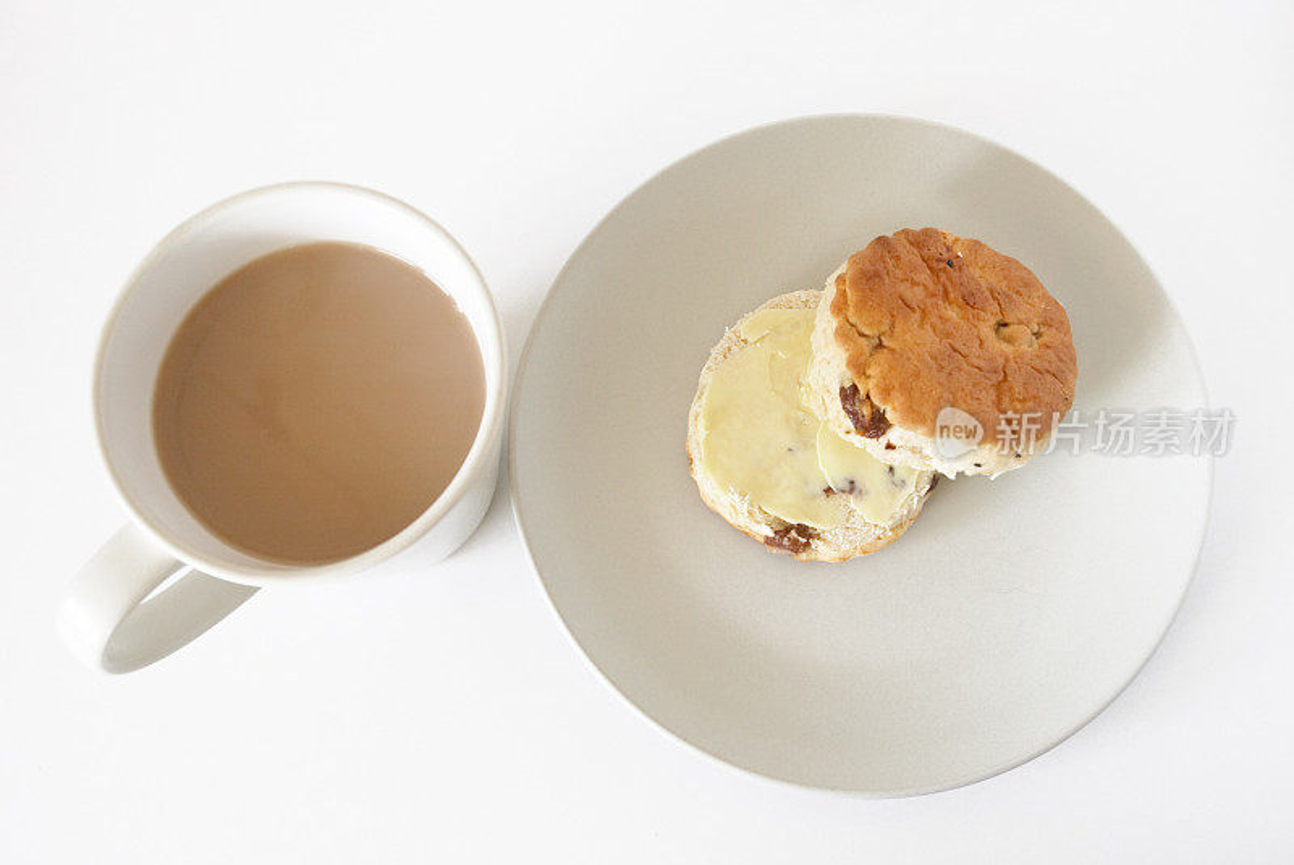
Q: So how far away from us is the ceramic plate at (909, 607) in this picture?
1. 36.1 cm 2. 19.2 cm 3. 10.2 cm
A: 1. 36.1 cm
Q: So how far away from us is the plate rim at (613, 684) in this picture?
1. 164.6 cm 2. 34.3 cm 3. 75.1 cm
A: 2. 34.3 cm
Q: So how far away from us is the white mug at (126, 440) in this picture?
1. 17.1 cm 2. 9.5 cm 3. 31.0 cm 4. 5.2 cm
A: 3. 31.0 cm
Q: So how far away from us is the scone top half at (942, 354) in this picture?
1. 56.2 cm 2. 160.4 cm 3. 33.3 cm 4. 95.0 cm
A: 3. 33.3 cm
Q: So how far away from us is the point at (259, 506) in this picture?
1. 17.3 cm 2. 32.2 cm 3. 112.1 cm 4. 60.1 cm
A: 2. 32.2 cm
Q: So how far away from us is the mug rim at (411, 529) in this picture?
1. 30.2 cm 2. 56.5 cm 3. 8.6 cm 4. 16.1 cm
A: 1. 30.2 cm
